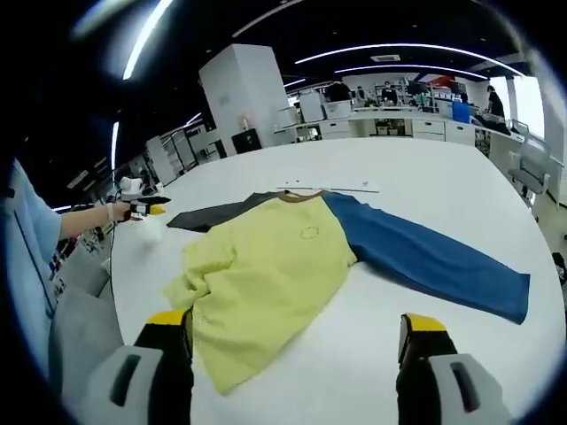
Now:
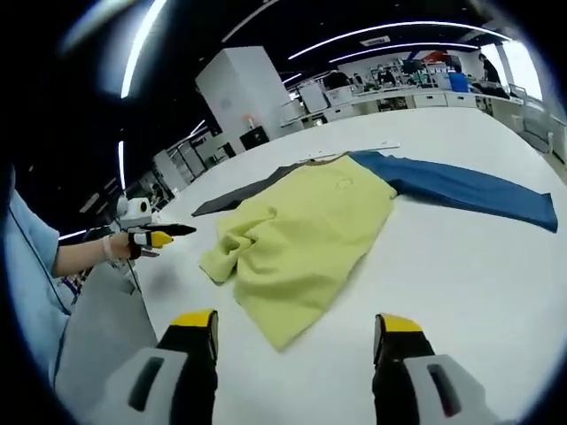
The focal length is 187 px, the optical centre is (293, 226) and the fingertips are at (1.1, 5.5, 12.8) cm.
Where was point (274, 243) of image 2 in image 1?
[225, 297]
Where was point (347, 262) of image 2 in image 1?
[284, 336]
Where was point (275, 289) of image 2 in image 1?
[220, 343]
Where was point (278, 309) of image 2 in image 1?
[222, 360]
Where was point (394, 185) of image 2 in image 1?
[355, 250]
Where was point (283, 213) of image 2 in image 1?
[245, 257]
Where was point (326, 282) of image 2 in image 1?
[262, 350]
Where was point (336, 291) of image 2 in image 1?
[270, 359]
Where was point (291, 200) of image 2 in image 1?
[255, 240]
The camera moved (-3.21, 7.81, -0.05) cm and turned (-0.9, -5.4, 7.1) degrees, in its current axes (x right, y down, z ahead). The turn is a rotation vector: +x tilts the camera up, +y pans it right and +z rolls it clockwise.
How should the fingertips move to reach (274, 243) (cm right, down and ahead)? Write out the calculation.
Same point in image 1: (225, 297)
Lens distortion: too large to triangulate
Depth by eye ≈ 23.1 cm
Right of the camera = (x − centre x) × depth ÷ focal length = (274 − 293) × 23.1 ÷ 187 = -2.3 cm
Down from the camera = (y − centre y) × depth ÷ focal length = (243 − 226) × 23.1 ÷ 187 = 2.1 cm
Offset = (right, down, depth) − fingertips = (-2.3, 2.1, 23.1) − (1.1, 5.5, 12.8) = (-3.4, -3.4, 10.3) cm
If I closed now, would that point be between the fingertips? no
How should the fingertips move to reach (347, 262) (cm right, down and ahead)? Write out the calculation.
Same point in image 1: (284, 336)
Lens distortion: too large to triangulate
Depth by eye ≈ 18.5 cm
Right of the camera ≈ 5.6 cm
Down from the camera ≈ 3.8 cm
Offset = (right, down, depth) − fingertips = (5.6, 3.8, 18.5) − (1.1, 5.5, 12.8) = (4.5, -1.7, 5.7) cm
If I closed now, would that point be between the fingertips? no
